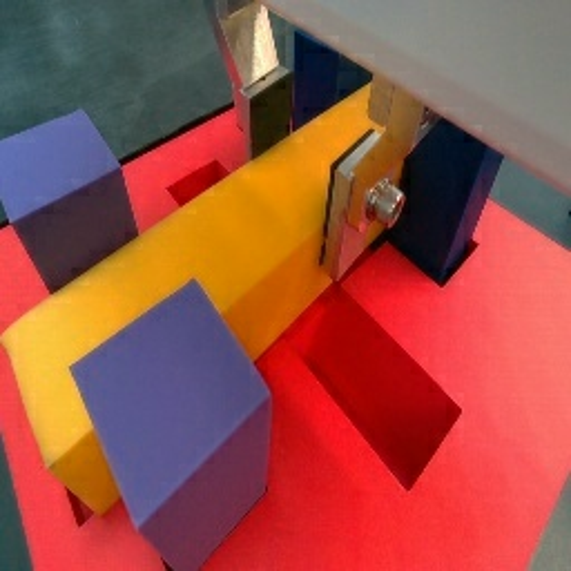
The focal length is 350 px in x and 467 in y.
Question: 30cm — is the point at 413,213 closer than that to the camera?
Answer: yes

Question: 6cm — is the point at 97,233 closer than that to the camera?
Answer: no

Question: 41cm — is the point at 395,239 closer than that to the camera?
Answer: yes

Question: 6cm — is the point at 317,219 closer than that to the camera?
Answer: no

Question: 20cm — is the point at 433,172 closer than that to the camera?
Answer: yes

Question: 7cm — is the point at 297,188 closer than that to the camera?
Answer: no

